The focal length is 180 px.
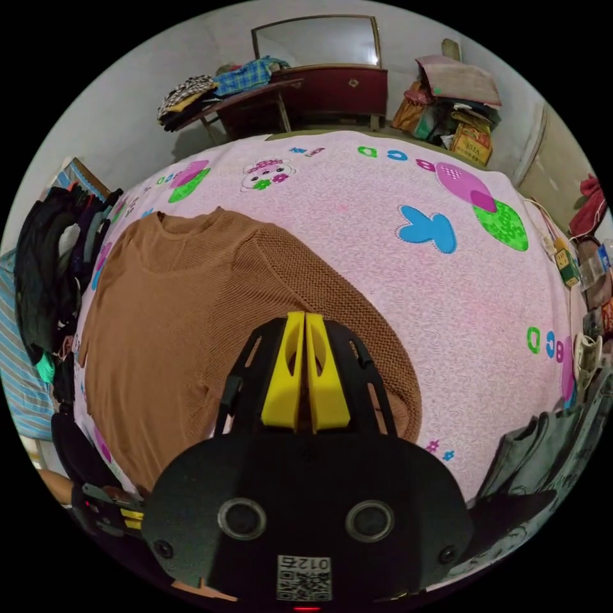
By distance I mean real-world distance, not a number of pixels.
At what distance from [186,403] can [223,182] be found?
0.373 metres

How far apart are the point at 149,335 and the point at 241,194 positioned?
0.262 metres

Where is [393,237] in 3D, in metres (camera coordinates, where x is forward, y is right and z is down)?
(0.179, 0.101, -0.084)

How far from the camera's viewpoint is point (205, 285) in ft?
0.641

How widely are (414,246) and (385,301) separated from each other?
0.255ft

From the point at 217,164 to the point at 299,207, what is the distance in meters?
0.305

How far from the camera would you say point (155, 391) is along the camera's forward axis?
176 mm

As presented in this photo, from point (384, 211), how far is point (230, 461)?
25.9 cm

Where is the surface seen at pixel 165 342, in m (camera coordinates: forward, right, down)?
(0.191, -0.180, 0.039)

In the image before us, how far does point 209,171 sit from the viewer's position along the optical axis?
1.002 feet

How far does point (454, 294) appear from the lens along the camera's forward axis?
5.88 inches

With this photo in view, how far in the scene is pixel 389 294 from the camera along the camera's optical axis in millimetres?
163

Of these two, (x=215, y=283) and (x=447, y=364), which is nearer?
(x=447, y=364)

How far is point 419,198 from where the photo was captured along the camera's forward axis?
0.189 m

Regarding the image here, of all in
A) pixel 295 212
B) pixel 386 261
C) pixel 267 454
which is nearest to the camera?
pixel 267 454

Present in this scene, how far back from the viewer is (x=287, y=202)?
0.732ft

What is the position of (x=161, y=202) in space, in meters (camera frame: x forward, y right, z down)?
(0.326, -0.375, -0.289)

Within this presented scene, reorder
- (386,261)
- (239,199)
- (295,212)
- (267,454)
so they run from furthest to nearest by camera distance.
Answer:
(239,199) → (295,212) → (386,261) → (267,454)

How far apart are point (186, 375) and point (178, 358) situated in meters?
0.025

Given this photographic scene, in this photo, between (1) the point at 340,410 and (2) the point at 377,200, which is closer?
(1) the point at 340,410

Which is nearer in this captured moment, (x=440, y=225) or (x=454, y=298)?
(x=454, y=298)

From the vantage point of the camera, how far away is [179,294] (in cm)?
20.5

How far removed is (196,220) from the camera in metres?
0.229
